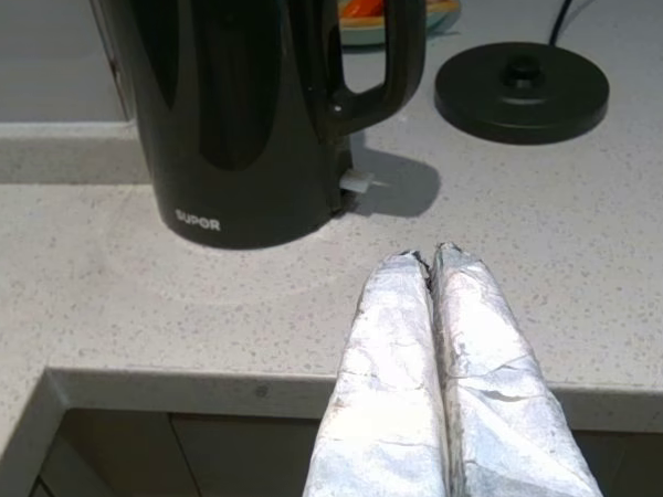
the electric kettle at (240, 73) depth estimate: 0.408 m
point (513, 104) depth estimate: 0.570 m
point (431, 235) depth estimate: 0.484 m
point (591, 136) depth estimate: 0.558 m
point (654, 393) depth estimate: 0.378 m
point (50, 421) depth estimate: 0.424 m
